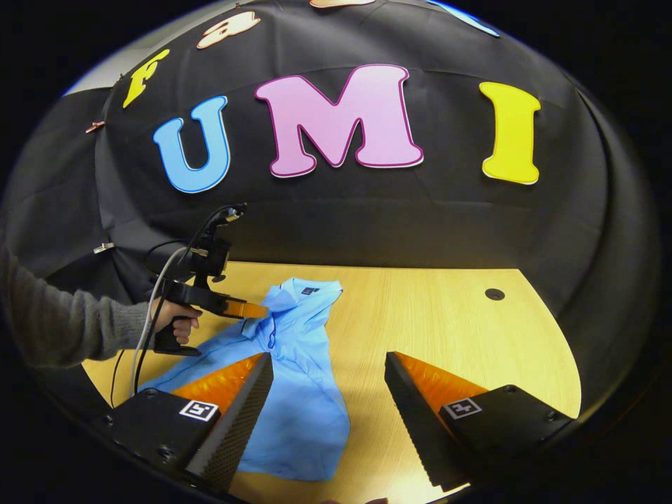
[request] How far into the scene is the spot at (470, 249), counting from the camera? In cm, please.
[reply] 53 cm
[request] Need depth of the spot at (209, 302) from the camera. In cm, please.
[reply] 29 cm
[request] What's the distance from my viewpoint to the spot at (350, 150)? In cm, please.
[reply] 46 cm
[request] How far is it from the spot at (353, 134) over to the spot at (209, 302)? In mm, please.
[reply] 465 mm
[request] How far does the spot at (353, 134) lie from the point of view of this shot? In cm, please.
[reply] 43 cm
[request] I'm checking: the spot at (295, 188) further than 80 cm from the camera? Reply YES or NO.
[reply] NO
